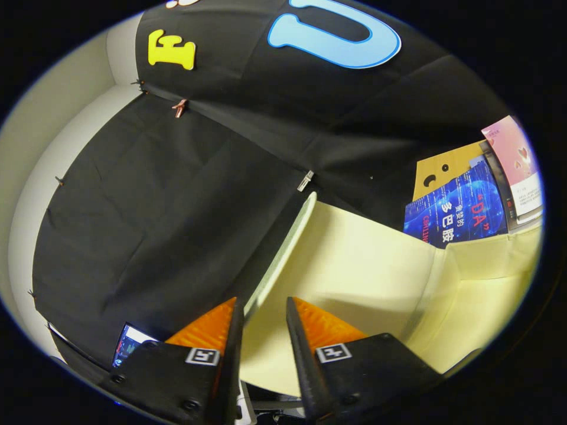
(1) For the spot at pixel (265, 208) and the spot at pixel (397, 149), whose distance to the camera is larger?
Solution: The spot at pixel (265, 208)
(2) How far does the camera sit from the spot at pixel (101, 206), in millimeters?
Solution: 613 millimetres
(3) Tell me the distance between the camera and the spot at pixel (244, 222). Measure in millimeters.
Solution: 729 millimetres
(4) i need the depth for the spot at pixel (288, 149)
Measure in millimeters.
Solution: 771 millimetres
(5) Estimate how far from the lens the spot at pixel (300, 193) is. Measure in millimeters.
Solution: 795 millimetres
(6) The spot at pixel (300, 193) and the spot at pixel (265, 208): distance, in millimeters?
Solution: 162 millimetres
